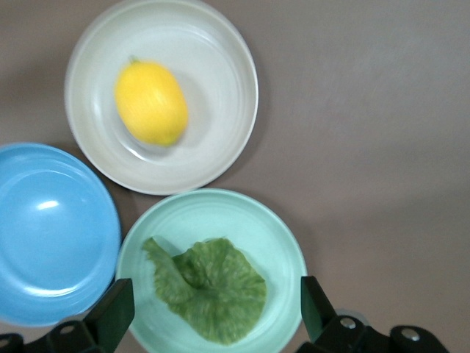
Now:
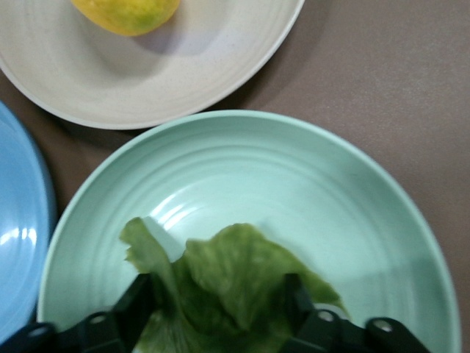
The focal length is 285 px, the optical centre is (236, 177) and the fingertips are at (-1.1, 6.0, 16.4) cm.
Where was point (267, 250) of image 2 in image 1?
[234, 253]
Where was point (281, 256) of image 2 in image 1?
[240, 257]
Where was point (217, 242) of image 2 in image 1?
[210, 244]
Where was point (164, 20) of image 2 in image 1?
[178, 134]
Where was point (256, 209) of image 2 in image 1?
[227, 231]
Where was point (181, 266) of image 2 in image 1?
[186, 256]
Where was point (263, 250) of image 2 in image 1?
[232, 253]
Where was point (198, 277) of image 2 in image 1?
[196, 260]
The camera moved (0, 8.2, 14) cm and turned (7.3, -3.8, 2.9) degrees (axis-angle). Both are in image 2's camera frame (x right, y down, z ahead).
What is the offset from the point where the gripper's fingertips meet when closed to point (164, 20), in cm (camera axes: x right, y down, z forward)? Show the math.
Same point in image 1: (178, 134)
Lens distortion: small
With the camera's turn undone = (178, 134) rotated by (-7.3, 3.8, -2.9) degrees = (197, 173)
Parallax in y = 173 - 20 = 153 px
Pixels from centre = 173 - 177 = -4 px
Depth = (focal length × move down - pixels from centre × move ahead) / parallax = (285 × 8.2 - (-4) × 14) / 153 = (2337 - (-56)) / 153 = 2393 / 153 = 15.6 cm
Right of the camera = (x - centre x) × depth / focal length = (164 - 236) × 15.6 / 285 = -3.9 cm
Down from the camera = (y - centre y) × depth / focal length = (20 - 177) × 15.6 / 285 = -8.6 cm
From the fingertips = (right, down, depth) - fingertips = (-3.9, -8.6, 15.6) - (-1.1, 6.0, 16.4) = (-2.8, -14.6, -0.8) cm
Between the fingers? no
